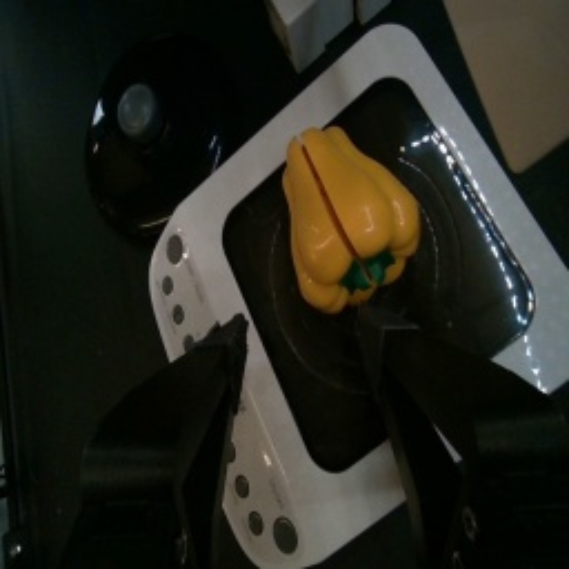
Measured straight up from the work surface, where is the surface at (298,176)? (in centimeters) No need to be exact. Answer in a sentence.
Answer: Its height is 6 cm.
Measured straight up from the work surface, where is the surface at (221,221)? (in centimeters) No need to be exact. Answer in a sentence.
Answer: It's 3 cm up.
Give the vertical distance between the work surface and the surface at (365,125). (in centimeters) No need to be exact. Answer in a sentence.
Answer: It's 3 cm up.
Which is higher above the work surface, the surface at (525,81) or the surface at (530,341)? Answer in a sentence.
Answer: It's the surface at (530,341).
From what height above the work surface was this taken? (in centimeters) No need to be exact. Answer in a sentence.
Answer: It's 20 cm up.
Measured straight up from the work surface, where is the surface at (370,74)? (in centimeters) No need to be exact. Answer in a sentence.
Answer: It's 3 cm up.
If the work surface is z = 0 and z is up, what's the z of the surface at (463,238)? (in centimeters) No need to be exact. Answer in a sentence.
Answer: Its height is 3 cm.
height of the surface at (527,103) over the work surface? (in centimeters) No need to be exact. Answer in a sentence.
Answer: It's 0 cm up.
